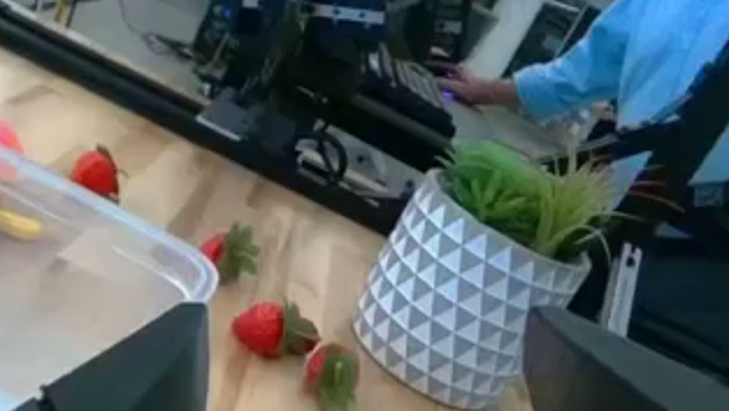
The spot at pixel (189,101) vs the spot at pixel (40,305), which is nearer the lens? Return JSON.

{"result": "spot at pixel (40,305)"}

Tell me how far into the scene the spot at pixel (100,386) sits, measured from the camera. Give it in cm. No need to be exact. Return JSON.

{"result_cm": 7}

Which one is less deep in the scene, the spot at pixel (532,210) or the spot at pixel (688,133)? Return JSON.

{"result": "spot at pixel (532,210)"}

